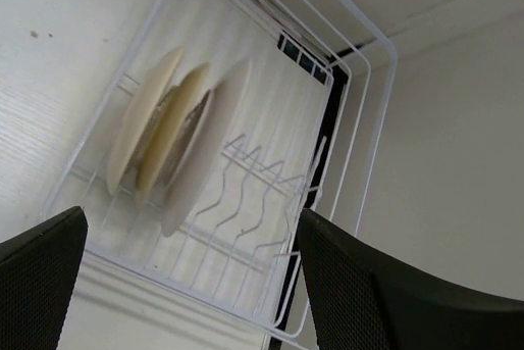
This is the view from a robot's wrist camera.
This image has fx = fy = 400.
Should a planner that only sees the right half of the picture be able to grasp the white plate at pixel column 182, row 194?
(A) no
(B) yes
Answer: A
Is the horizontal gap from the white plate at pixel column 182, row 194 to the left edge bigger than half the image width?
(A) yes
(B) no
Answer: B
